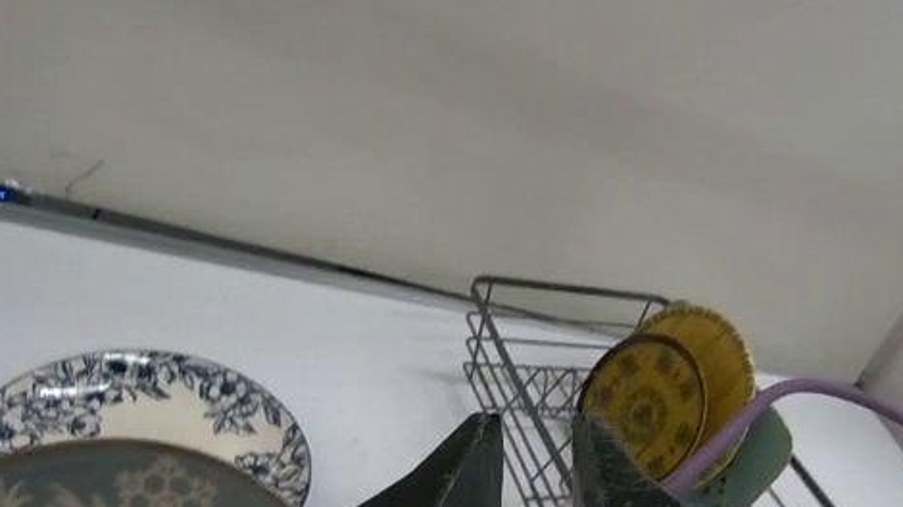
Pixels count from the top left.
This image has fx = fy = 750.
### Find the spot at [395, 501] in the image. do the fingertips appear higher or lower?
In the image, the fingertips appear higher than the spot at [395, 501].

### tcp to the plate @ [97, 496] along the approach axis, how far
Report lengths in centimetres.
About 5.8 centimetres along the axis.

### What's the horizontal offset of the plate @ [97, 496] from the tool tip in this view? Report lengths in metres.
Something like 0.179 metres left.

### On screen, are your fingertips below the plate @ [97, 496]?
No.

